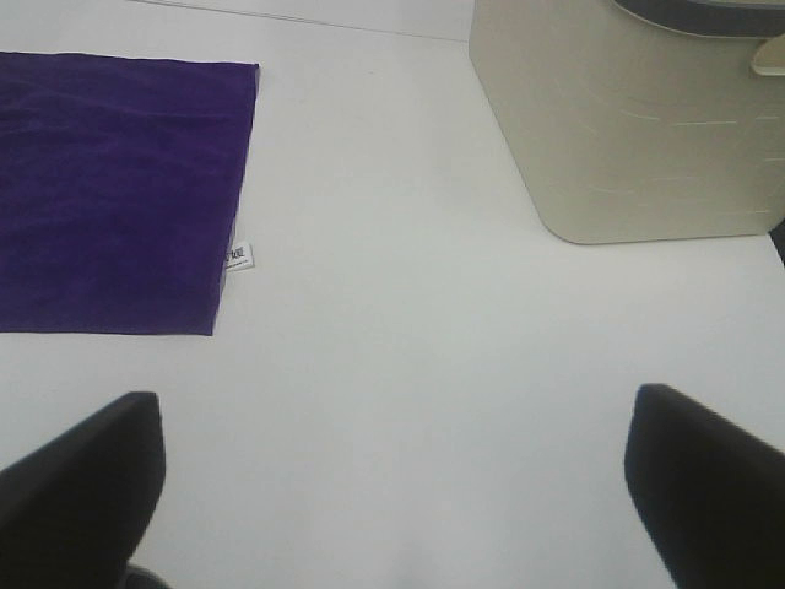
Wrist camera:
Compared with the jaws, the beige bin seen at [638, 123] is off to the right.
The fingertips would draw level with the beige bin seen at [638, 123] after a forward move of 12 in.
